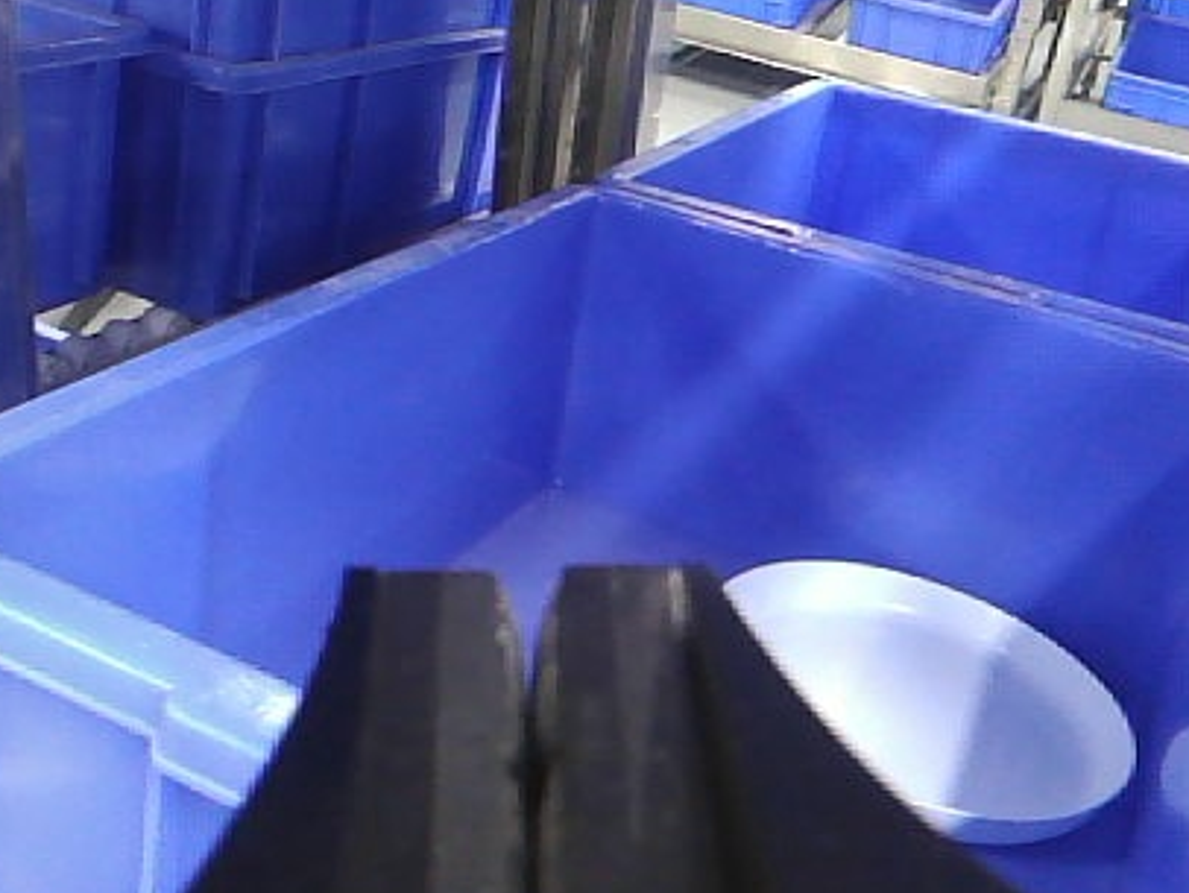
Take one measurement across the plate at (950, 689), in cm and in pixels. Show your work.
True span ≈ 15.3 cm
Edge pixels: (823, 562), (1082, 821)
Apparent span = √((1082 - 823)² + (821 - 562)²) = 366 px
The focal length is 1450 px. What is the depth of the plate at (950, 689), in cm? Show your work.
Distance = focal length · true span / apparent span = 1450 · 15.3 / 366 = 60.6 cm
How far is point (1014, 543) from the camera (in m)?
0.674
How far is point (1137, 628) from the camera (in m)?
0.648
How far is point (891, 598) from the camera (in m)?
0.646
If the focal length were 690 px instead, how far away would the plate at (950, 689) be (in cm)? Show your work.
Distance = focal length · true span / apparent span = 690 · 15.3 / 366 = 28.8 cm
